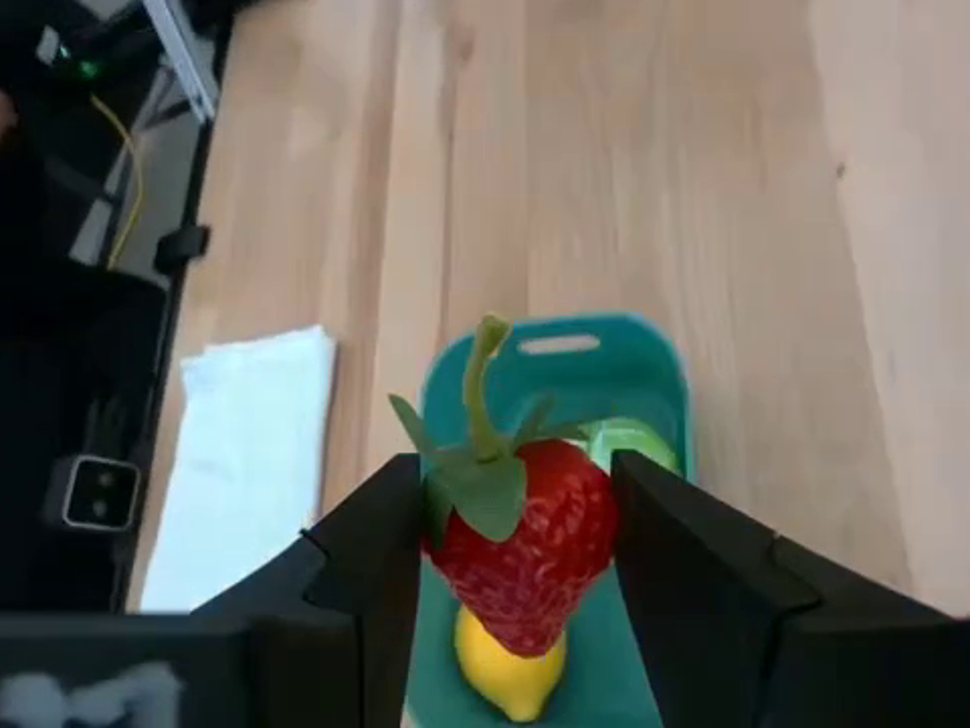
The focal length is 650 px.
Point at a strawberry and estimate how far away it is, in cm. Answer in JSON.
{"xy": [522, 514], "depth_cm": 9.1}
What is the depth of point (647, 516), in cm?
8.5
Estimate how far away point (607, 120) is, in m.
0.34
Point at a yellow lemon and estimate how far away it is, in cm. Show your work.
Position in the image: (510, 678)
Edges: (458, 657), (556, 681)
Size in pixels = √((556 - 458)² + (681 - 657)²) = 101 px
Real size ≈ 3.7 cm
Distance from the camera = focal length · real size / size in pixels = 650 · 3.7 / 101 = 23.8 cm
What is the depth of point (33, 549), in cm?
43.7
